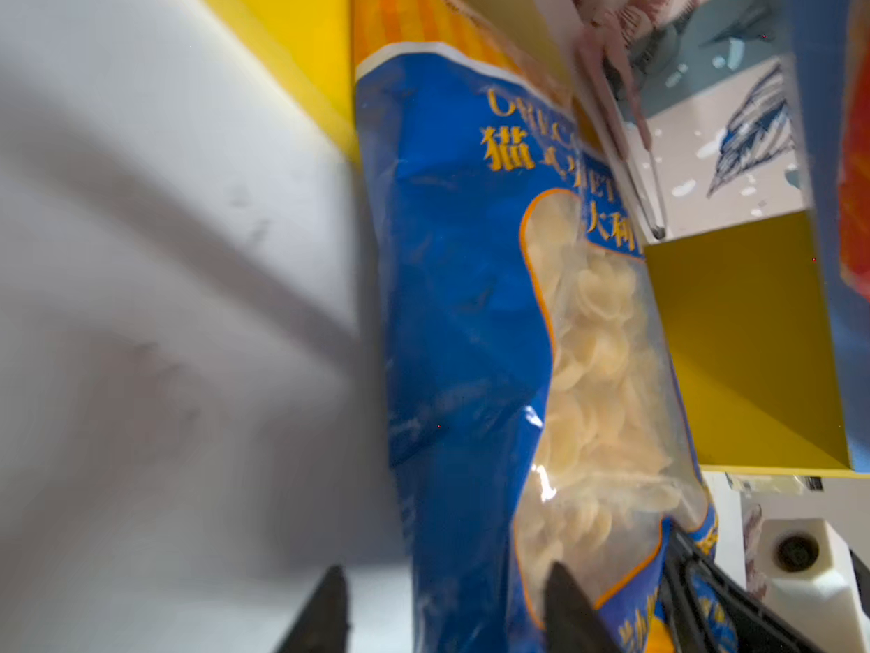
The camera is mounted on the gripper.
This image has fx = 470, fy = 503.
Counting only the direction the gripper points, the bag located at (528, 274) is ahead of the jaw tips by 0.070 m.
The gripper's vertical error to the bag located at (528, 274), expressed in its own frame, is 0.034 m up.
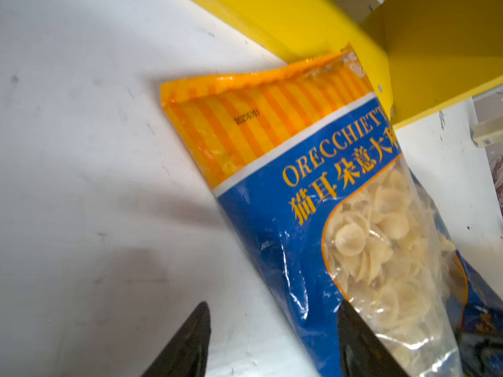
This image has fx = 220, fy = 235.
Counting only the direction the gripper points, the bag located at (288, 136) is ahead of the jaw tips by 0.069 m.
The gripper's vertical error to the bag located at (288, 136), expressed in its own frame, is 0.052 m up.
